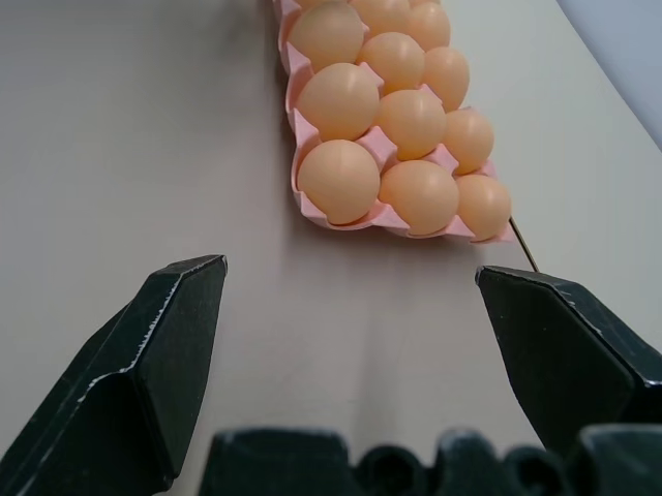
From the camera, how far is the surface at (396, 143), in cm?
It's 22.0 cm away.

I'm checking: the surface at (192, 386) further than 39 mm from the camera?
Yes

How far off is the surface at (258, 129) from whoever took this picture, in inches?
9.0 in, roughly.

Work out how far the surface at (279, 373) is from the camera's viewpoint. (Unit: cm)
About 15.8 cm.

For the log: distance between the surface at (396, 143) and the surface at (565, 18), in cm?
About 56.2 cm apart.

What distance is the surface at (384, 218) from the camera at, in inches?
Looks like 7.5 in.

